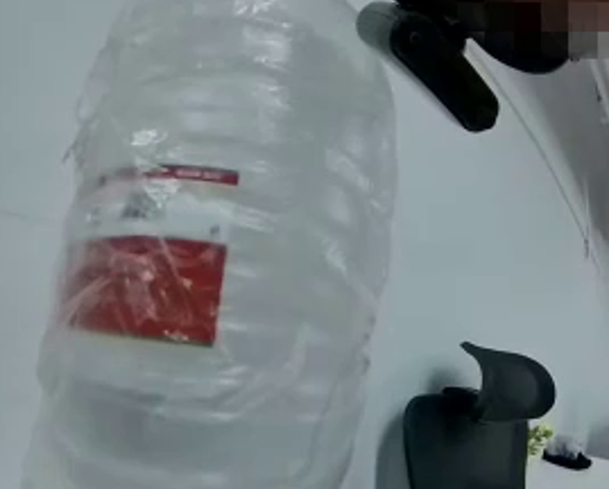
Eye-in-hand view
Tell me the depth offset from pixel (465, 198) to pixel (505, 107).
Just about 35.3 centimetres.
Would you say pixel (143, 46) lies more than 40 centimetres from where the camera is?
no
What's the depth to pixel (553, 385)?
Its depth is about 72.1 centimetres.
In this picture, how far from the camera is pixel (549, 109)?
I'd say 180.7 centimetres.
Tell me how far into the scene pixel (152, 44) sits, measured from the camera.
The camera is 20.4 centimetres from pixel (152, 44).
From where this photo was taken, how far away is pixel (372, 270)?
That's 22.7 centimetres.
